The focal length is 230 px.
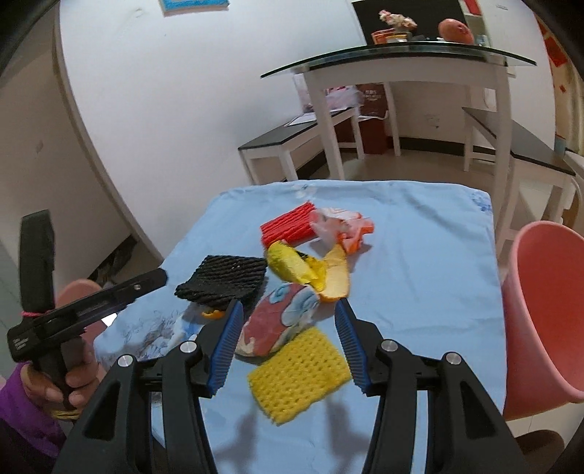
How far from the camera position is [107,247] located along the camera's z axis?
5.157 feet

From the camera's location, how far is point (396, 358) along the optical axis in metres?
0.07

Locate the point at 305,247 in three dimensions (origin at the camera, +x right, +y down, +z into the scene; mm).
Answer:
(19, 0, 296)

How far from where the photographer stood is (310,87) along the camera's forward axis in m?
0.60

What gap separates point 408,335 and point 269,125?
4.437 ft

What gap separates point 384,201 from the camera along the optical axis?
0.31m

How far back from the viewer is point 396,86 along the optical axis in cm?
123.1

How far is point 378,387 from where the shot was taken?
6.0 centimetres

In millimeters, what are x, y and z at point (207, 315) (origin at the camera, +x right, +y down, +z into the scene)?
(-90, 73, 224)

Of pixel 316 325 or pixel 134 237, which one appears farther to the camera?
pixel 134 237

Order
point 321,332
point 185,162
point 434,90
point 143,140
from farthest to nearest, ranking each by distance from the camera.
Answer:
point 434,90, point 185,162, point 143,140, point 321,332

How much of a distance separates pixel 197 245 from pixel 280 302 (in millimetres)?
256

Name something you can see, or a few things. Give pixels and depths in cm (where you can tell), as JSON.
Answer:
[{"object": "pink bin", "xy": [544, 313]}, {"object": "yellow net", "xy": [299, 372]}, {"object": "red-blue wrapper", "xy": [280, 321], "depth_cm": 17.8}]

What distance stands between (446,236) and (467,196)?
88mm

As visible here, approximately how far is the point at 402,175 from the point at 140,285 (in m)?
1.50

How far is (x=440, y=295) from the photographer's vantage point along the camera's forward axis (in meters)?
0.18

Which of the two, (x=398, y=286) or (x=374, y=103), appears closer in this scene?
(x=398, y=286)

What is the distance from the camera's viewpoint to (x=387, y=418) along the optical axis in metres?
0.04
